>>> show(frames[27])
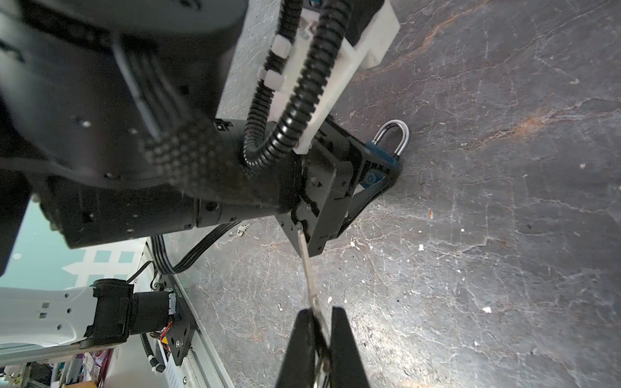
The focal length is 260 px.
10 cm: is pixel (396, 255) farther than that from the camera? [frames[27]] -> Yes.
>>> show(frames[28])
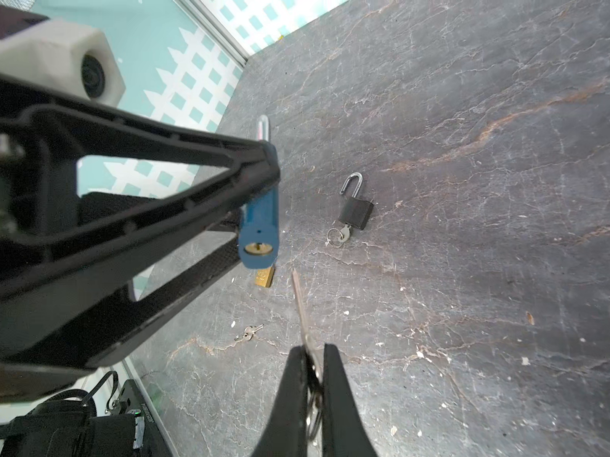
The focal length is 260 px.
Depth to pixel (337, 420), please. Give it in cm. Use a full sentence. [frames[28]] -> Relative to the camera, pixel (337, 420) sits at a depth of 6.2 cm.
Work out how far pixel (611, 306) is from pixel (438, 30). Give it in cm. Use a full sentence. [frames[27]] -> The distance of pixel (611, 306) from pixel (438, 30) is about 21.1 cm.
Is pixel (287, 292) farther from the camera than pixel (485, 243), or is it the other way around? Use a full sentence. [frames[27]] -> Out of pixel (287, 292) and pixel (485, 243), the one further from the camera is pixel (287, 292).
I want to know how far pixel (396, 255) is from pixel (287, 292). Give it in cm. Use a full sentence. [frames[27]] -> Going straight from pixel (396, 255) to pixel (287, 292) covers 14.1 cm.
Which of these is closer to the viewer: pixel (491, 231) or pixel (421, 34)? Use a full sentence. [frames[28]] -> Checking pixel (491, 231) against pixel (421, 34), the one with less depth is pixel (491, 231).
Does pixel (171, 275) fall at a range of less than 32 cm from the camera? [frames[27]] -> No.
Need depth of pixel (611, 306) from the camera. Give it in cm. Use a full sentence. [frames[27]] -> The camera is separated from pixel (611, 306) by 12.4 cm.
